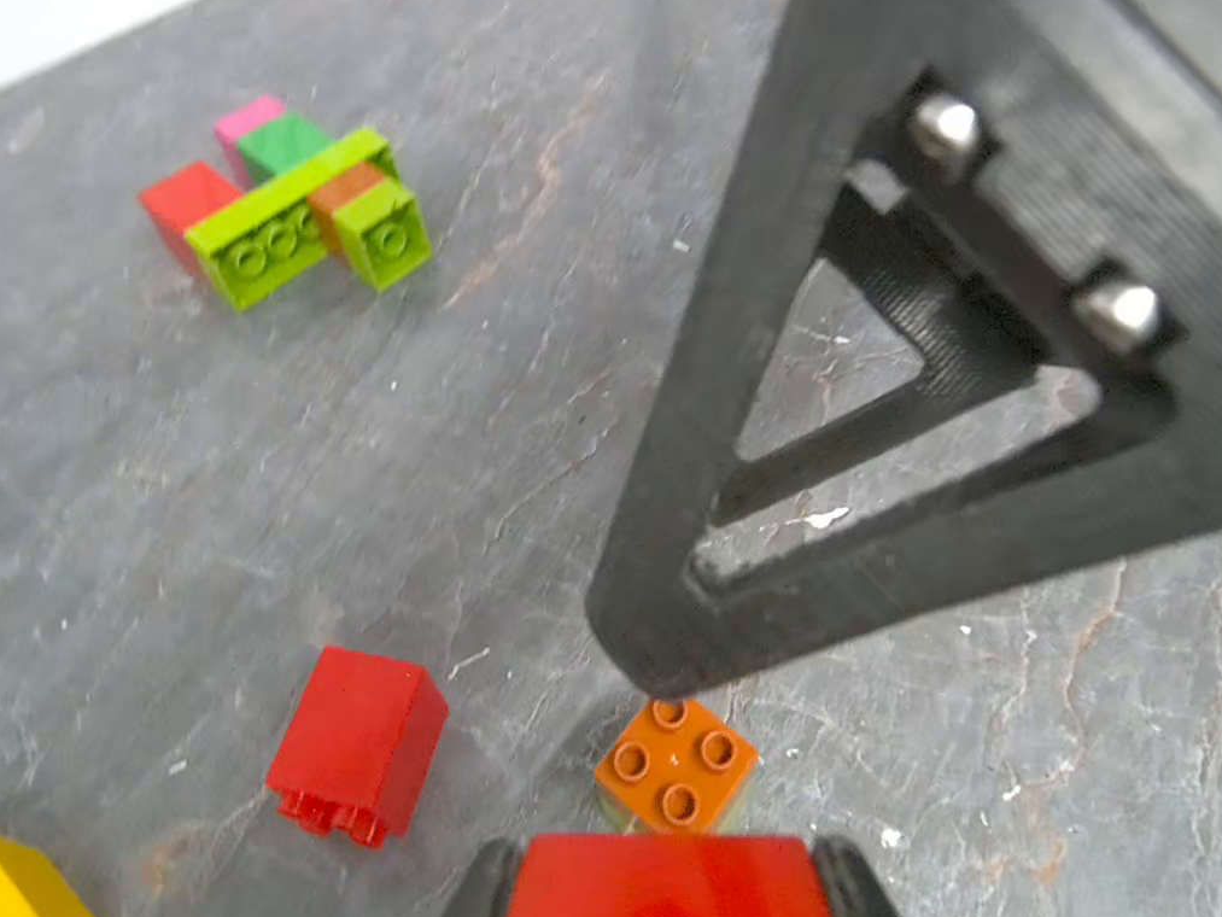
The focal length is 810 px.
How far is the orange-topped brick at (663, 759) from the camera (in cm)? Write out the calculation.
Physical span ≈ 3.3 cm
Edge pixels: (624, 730), (728, 808)
Span in pixels = √((728 - 624)² + (808 - 730)²) = 130 px
Distance from the camera = focal length × physical span / span in pixels = 810 × 3.3 / 130 = 20.6 cm
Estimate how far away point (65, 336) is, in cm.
35.6
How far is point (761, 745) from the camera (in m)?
0.254
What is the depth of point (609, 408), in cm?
32.9
